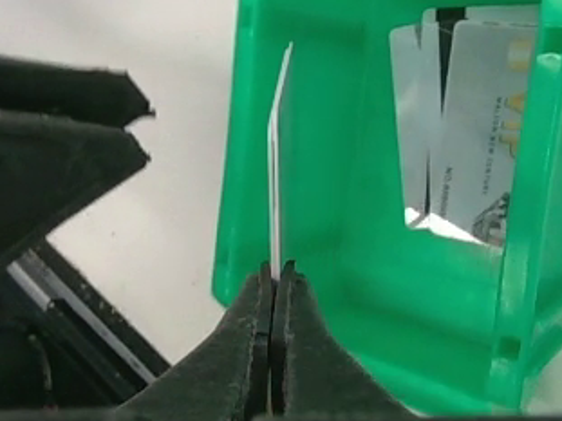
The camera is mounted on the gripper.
In this image, the depth of pixel <492, 299> is roughly 28.5 centimeters.
The 3D distance between pixel <384, 192> and pixel <224, 374> comes to 22.8 centimeters.
Depth comparison of pixel <224, 374> and pixel <393, 107>: the farther is pixel <393, 107>.
The camera sees pixel <528, 378> at a depth of 21.2 centimeters.
Seen from the camera, pixel <384, 192> lies at a depth of 31.1 centimeters.
Pixel <528, 378> lies at a distance from pixel <74, 51> of about 33.0 centimeters.
From the viewpoint of this photo, pixel <74, 51> is 43.1 centimeters away.
The vector from pixel <393, 107> to pixel <492, 299> has a length of 9.1 centimeters.
